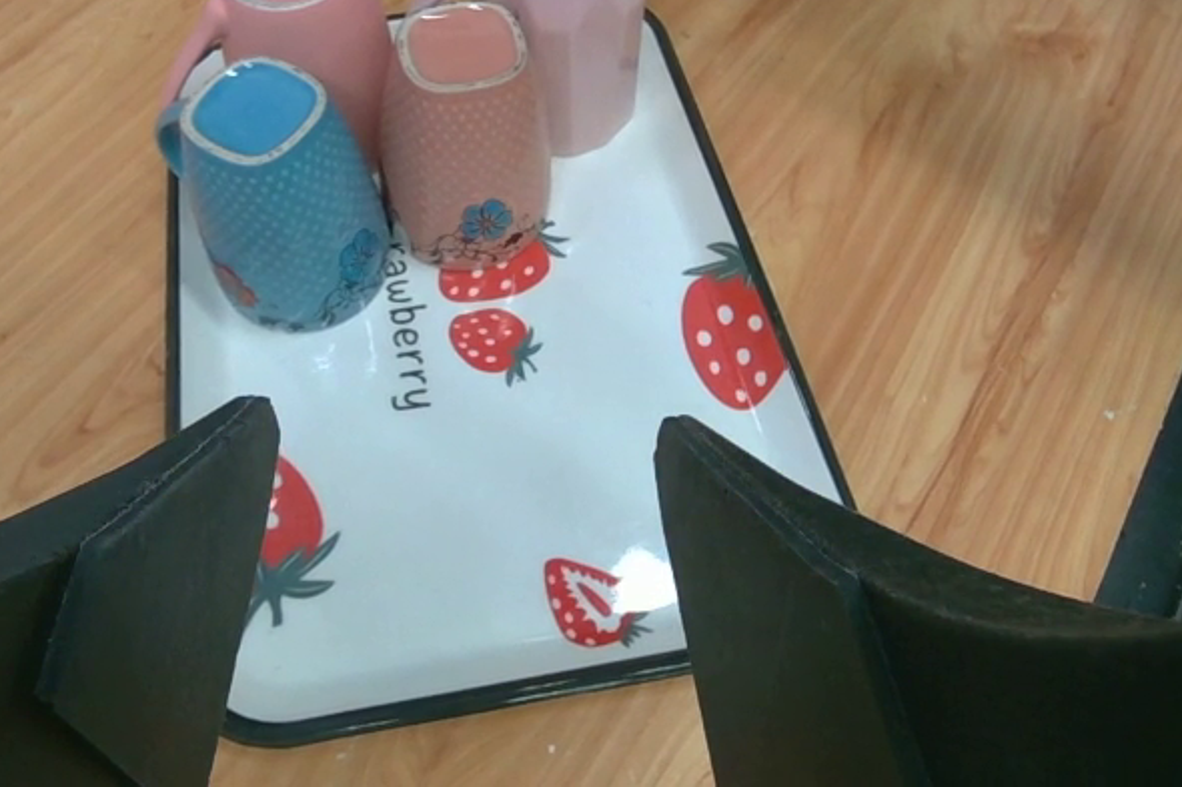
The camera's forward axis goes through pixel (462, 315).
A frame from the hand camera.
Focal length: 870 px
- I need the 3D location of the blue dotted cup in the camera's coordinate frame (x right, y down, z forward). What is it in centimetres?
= (-7.6, -6.6, 31.9)
